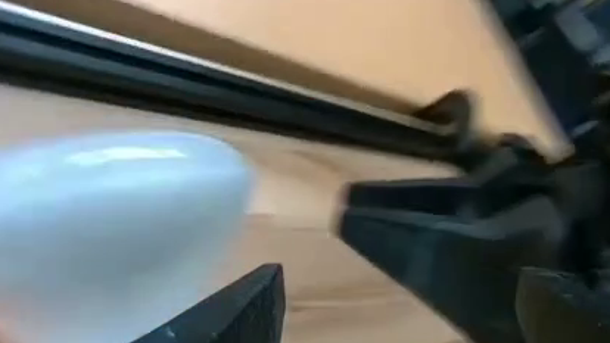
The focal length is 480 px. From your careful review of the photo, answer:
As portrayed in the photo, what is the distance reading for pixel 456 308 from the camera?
16.5 cm

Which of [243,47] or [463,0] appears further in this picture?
[463,0]

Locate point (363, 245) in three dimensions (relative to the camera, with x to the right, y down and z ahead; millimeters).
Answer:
(22, 28, 176)

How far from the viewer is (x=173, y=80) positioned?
0.758ft

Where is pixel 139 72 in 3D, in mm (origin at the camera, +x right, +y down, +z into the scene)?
(-73, -43, 220)

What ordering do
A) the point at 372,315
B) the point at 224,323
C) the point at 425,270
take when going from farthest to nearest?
the point at 372,315 → the point at 425,270 → the point at 224,323

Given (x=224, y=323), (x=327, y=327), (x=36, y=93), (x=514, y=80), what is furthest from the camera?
(x=514, y=80)

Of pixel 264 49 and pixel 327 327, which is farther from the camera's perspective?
pixel 264 49

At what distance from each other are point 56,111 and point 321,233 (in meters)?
0.14

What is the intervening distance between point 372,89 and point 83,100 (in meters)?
0.24

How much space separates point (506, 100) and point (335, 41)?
0.35 m

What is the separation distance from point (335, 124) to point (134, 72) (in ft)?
0.43

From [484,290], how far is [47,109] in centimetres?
18.0

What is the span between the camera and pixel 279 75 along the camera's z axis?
330mm

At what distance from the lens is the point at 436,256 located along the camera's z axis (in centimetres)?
16.5

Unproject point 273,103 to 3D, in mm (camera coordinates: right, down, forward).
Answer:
(-17, -37, 273)

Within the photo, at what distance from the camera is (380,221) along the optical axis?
0.17 m

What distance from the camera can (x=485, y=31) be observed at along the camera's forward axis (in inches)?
29.15

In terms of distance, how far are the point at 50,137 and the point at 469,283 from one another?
167 mm

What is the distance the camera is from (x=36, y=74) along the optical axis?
0.652ft

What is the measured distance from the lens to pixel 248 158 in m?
0.26

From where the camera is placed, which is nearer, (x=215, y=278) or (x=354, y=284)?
(x=215, y=278)

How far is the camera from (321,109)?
0.30 metres
